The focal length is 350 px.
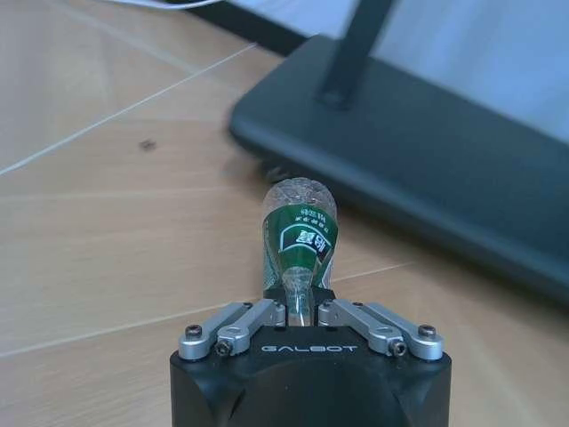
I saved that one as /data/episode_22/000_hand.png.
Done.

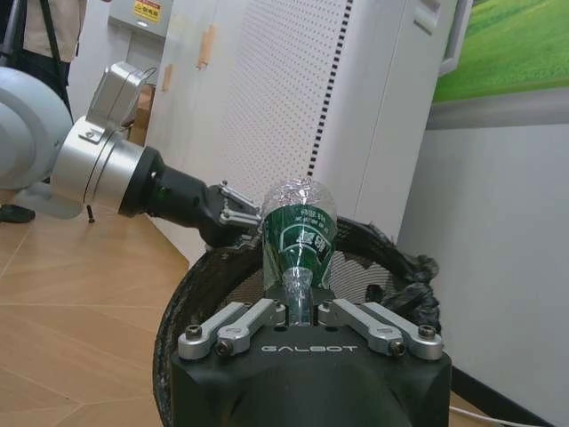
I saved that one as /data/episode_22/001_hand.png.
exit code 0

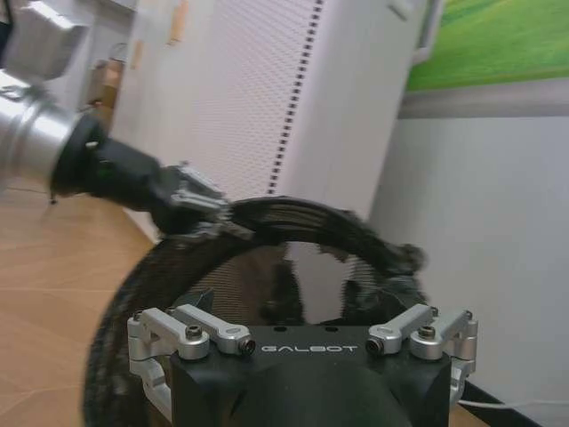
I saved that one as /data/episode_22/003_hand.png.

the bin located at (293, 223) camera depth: 316 millimetres
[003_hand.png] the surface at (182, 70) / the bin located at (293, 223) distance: 1172 millimetres
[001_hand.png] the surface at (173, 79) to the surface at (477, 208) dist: 1730 millimetres
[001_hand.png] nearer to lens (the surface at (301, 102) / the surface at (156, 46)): the surface at (301, 102)
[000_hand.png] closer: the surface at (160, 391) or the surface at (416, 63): the surface at (160, 391)
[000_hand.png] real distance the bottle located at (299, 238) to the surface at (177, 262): 131 millimetres
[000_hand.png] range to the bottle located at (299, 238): 220 millimetres
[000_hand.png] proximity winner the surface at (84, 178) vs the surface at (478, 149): the surface at (84, 178)
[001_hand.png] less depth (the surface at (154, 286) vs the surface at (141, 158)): the surface at (141, 158)
